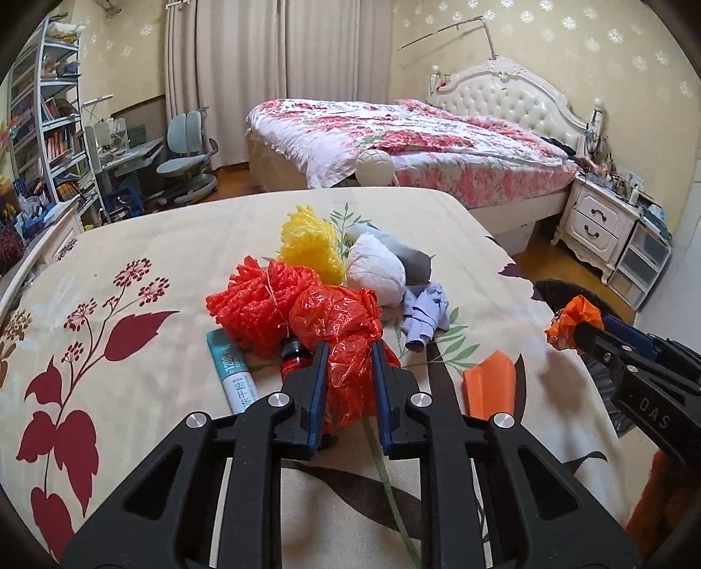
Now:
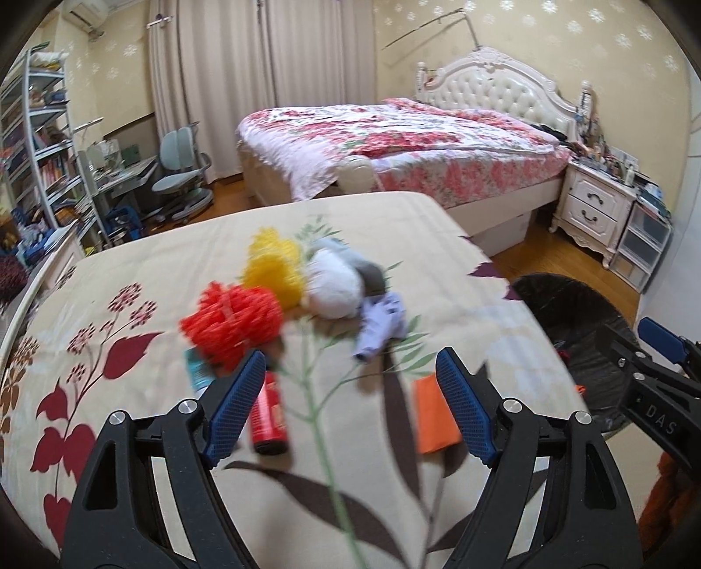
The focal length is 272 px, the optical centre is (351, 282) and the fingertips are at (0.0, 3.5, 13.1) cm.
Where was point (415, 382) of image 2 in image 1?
[461, 373]
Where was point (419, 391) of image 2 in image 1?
[467, 382]
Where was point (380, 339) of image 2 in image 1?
[431, 328]
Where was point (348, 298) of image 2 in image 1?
[396, 285]
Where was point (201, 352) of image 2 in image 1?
[227, 334]
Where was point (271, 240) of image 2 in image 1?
[310, 219]
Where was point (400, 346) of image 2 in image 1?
[443, 337]
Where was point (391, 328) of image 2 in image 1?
[439, 318]
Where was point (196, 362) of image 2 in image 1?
[221, 345]
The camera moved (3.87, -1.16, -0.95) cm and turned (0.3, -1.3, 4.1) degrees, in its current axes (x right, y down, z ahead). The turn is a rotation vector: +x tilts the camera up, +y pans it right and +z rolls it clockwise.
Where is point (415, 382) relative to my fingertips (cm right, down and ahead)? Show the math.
Match in image 1: (461, 373)
Lens distortion: too large to triangulate
Depth ≈ 16.5 cm
Right of the camera ≈ 4.2 cm
Down from the camera ≈ 6.5 cm
From the fingertips = (right, down, depth) − fingertips = (4.2, 6.5, 16.5) − (0.0, 3.5, 13.1) = (4.2, 3.0, 3.4) cm
Between the fingers? no
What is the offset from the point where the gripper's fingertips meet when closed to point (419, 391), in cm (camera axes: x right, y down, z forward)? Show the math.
Match in image 1: (467, 382)
Lens distortion: too large to triangulate
Depth ≈ 15.9 cm
Right of the camera ≈ 4.3 cm
Down from the camera ≈ 6.9 cm
From the fingertips = (right, down, depth) − fingertips = (4.3, 6.9, 15.9) − (0.0, 3.5, 13.1) = (4.3, 3.4, 2.8) cm
Between the fingers? no
